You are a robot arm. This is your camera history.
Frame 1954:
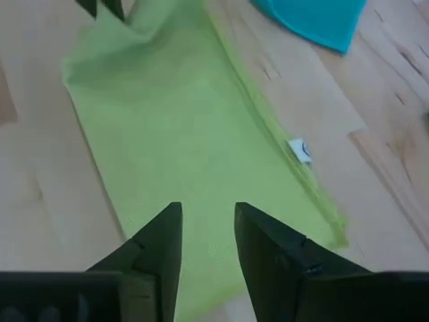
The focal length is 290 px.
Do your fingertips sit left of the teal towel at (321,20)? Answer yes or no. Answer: yes
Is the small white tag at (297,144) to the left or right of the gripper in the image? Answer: right
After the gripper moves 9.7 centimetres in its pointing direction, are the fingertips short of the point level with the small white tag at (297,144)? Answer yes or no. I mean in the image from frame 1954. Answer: yes
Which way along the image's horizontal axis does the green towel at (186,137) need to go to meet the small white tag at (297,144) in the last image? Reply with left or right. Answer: right
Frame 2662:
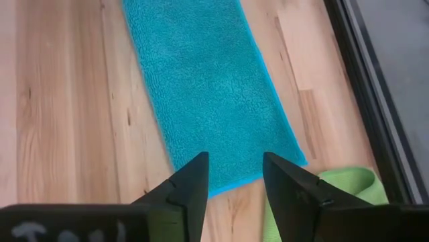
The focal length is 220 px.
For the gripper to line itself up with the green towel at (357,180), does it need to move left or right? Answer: right
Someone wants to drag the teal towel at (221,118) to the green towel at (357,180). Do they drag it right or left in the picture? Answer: right
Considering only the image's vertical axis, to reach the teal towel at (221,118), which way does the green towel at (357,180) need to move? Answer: up
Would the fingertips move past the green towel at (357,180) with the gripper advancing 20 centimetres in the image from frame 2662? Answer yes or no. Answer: yes
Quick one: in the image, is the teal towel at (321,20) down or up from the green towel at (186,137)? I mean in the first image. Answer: up
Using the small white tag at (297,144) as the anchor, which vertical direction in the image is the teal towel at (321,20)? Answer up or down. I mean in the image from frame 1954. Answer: up
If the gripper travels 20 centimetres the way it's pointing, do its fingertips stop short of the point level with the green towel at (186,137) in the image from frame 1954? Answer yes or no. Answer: no
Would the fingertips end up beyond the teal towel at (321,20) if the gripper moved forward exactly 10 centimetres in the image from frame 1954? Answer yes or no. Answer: no
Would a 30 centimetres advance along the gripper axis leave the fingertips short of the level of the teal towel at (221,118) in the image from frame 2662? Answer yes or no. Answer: no
